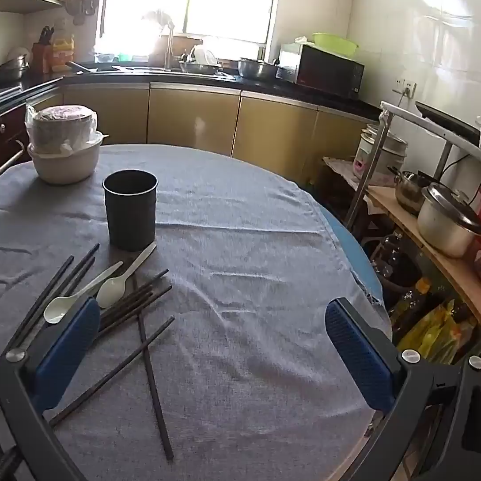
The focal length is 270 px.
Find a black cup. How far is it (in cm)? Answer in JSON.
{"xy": [126, 216], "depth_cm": 36.8}
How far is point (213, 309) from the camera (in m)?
0.33
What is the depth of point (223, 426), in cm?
20.9
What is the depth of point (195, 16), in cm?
141.8
